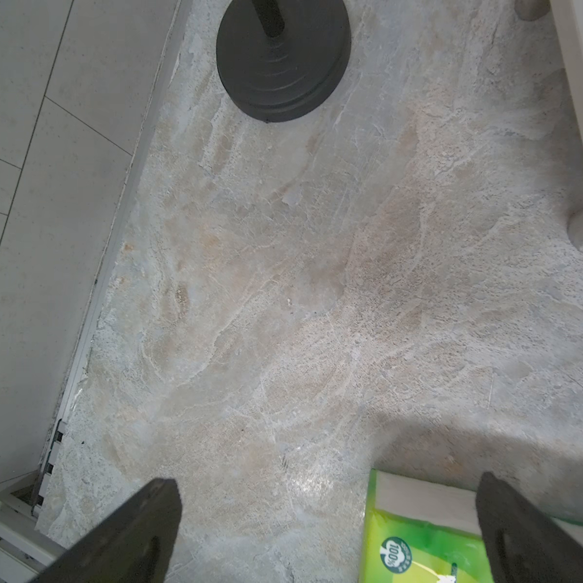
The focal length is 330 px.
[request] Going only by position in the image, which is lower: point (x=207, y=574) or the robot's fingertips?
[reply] Point (x=207, y=574) is lower in the image.
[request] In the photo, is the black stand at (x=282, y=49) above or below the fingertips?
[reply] The black stand at (x=282, y=49) appears above the fingertips in the photo.
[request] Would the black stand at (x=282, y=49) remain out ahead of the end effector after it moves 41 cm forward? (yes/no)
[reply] no
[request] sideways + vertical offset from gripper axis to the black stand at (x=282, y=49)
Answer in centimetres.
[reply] Move 3.7 cm left and 13.8 cm up.
